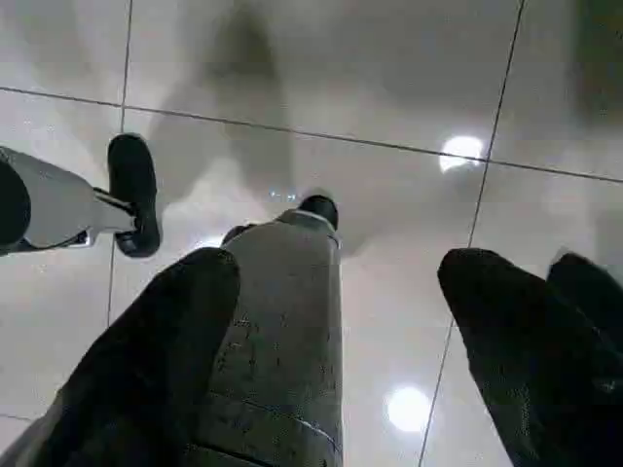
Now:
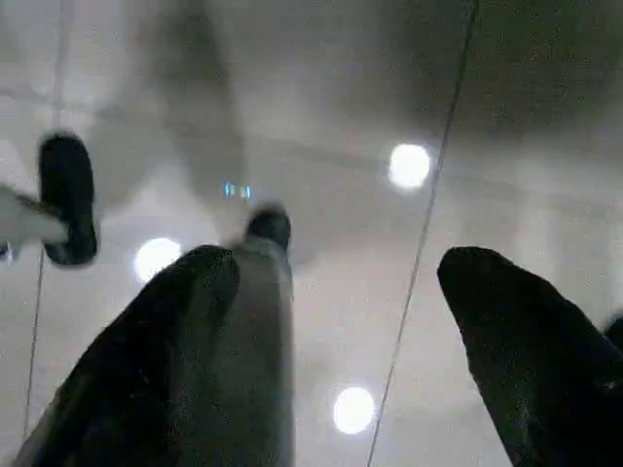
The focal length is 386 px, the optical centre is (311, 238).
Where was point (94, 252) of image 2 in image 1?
[158, 240]
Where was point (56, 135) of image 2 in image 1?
[125, 136]
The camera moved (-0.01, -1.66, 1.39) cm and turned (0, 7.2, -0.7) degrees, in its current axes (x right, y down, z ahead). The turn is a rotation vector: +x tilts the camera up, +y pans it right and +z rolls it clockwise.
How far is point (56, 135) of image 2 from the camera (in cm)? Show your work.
In image 1: (125, 136)
Lens distortion: small
With the camera's turn undone = (125, 136) rotated by (0, -7.2, 0.7) degrees = (62, 126)
Parallax in y = 126 - 135 = -9 px, too small to triangulate
Depth by eye ≈ 49.7 cm
